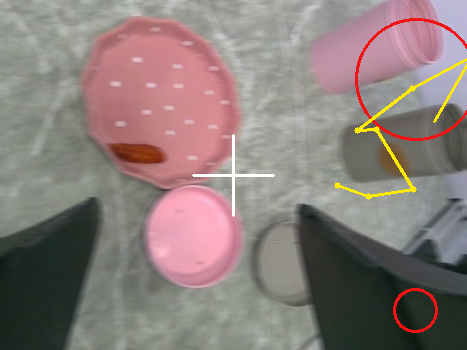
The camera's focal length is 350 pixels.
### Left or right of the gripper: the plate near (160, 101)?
Left.

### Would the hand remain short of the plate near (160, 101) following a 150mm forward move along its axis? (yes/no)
Yes.

